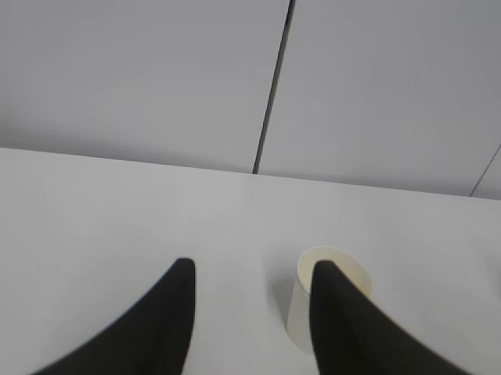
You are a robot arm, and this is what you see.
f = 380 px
fingertips to the cup at (301, 308), full move in tool frame pls
(1) right: 4.2 centimeters; up: 16.2 centimeters; forward: 17.7 centimeters (2) left: 4.2 centimeters; down: 16.2 centimeters; forward: 17.7 centimeters (3) right: 4.2 centimeters; down: 16.2 centimeters; forward: 17.7 centimeters (4) left: 4.2 centimeters; up: 16.2 centimeters; forward: 17.7 centimeters
(3) right: 4.2 centimeters; down: 16.2 centimeters; forward: 17.7 centimeters
